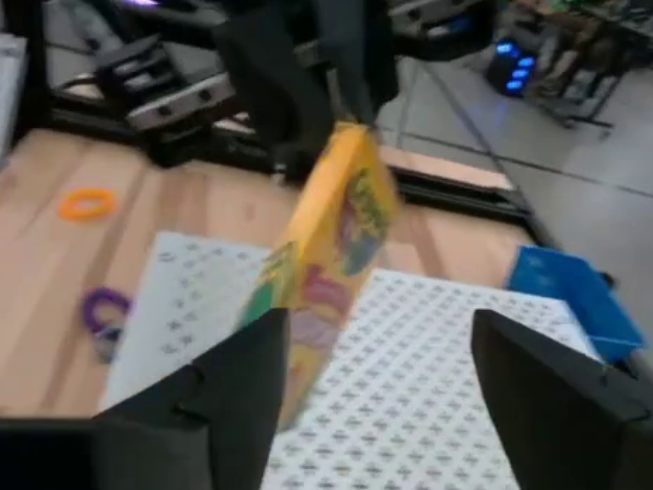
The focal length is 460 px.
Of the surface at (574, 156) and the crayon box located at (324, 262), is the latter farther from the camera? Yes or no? no
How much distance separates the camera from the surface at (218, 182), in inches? 23.8 in
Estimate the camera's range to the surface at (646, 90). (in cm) 571.3 cm
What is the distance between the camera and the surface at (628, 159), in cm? 436.4 cm
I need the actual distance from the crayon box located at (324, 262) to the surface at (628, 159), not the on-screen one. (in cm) 521.8 cm
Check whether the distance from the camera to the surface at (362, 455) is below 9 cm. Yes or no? no
